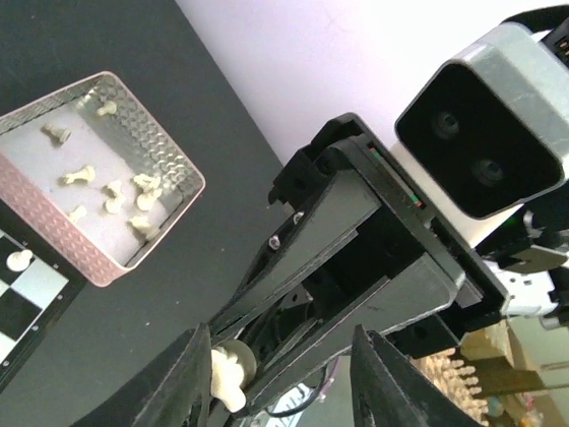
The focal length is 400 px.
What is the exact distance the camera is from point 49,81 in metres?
0.431

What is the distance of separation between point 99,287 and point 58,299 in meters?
0.049

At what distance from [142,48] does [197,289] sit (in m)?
0.358

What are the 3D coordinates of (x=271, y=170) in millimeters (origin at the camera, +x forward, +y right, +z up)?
(710, -23, 77)

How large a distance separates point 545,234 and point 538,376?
11.510ft

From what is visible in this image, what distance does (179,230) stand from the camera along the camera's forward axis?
494 mm

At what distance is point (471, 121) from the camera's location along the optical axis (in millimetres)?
111

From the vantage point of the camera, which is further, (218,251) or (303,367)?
(218,251)

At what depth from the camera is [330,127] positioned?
0.164m

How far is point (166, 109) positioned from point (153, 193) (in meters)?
0.164

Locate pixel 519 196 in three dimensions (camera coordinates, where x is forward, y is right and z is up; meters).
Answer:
(0.111, 0.066, 0.005)

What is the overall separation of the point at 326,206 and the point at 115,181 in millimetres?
357

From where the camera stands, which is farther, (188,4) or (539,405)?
(539,405)

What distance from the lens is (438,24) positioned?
0.602 meters

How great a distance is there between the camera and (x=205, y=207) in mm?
544

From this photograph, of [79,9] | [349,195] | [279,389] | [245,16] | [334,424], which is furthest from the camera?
[245,16]

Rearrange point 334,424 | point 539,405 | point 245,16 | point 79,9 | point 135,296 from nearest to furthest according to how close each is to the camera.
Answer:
point 135,296
point 79,9
point 334,424
point 245,16
point 539,405

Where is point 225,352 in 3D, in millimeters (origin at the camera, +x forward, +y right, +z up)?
(122, -18, -43)

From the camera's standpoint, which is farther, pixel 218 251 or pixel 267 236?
pixel 267 236

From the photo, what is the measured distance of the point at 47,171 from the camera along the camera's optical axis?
388mm

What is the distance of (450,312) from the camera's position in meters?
0.159

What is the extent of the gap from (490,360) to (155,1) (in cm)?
352.9

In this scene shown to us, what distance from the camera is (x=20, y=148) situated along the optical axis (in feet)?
1.233
